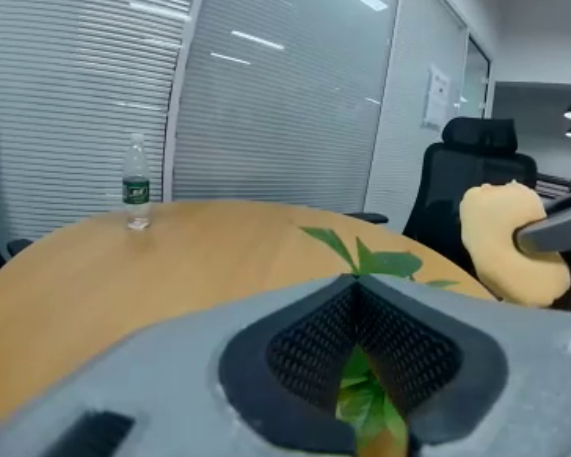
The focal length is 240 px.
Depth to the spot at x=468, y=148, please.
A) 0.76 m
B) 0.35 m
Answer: A)
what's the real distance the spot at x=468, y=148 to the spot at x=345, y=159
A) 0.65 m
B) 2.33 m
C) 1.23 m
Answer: A)
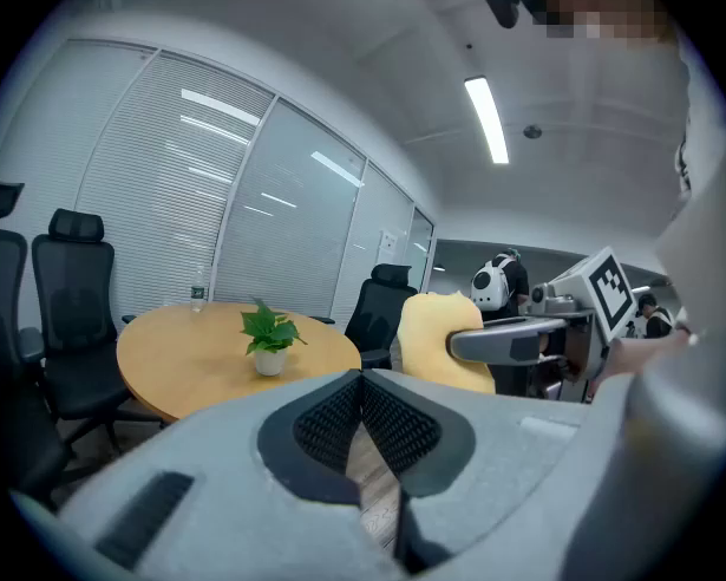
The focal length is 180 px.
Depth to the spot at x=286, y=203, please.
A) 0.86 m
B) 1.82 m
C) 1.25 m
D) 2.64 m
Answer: C)
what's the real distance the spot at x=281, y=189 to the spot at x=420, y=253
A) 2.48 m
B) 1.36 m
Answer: A)
